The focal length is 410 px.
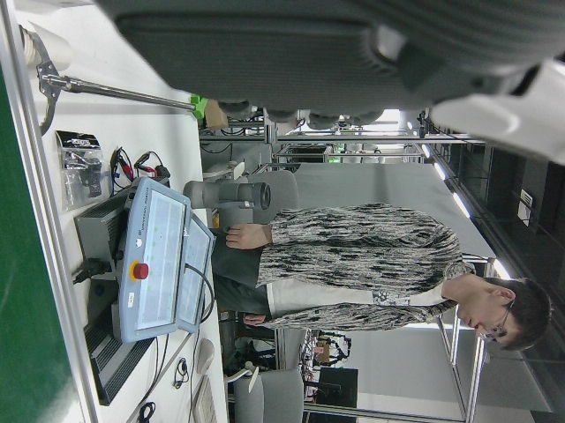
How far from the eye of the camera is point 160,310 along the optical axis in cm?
82.1

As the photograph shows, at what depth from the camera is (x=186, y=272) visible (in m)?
0.98

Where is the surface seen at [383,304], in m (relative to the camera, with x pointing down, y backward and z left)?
(0.286, -1.229, -0.300)

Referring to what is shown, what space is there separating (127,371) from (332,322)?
69.4cm

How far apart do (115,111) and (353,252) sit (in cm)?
75.3

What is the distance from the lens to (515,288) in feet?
3.85

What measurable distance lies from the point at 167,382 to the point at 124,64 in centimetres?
76.3

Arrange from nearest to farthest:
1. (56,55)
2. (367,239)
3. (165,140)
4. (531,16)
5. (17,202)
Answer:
(531,16), (17,202), (56,55), (165,140), (367,239)

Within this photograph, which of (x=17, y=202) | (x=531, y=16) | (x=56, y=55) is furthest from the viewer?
(x=56, y=55)

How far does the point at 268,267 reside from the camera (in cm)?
125.2

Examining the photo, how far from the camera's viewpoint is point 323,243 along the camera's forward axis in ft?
4.12

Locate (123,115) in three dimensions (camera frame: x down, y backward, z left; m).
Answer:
(-0.196, -0.843, 0.332)

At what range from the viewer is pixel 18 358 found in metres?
0.26

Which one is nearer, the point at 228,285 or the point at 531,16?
the point at 531,16

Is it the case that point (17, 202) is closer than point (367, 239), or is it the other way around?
point (17, 202)

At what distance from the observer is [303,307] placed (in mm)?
1295

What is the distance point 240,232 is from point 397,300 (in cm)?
51.8

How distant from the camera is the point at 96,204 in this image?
29.57 inches

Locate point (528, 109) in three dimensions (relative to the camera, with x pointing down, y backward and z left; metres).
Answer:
(-0.022, -0.090, -0.054)

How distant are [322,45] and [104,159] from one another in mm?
801

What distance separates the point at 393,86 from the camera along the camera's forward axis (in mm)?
87

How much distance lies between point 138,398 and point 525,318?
3.376ft

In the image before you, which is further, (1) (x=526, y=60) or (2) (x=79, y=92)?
(2) (x=79, y=92)
